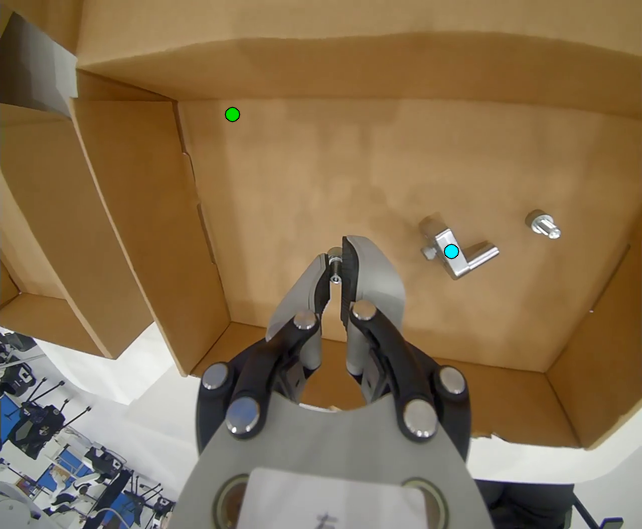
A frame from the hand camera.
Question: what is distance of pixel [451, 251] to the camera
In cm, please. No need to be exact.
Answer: It's about 14 centimeters away.

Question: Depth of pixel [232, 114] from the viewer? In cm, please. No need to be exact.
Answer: Estimated at 15 centimeters.

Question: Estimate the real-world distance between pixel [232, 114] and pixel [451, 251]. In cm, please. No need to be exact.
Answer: roughly 16 centimeters

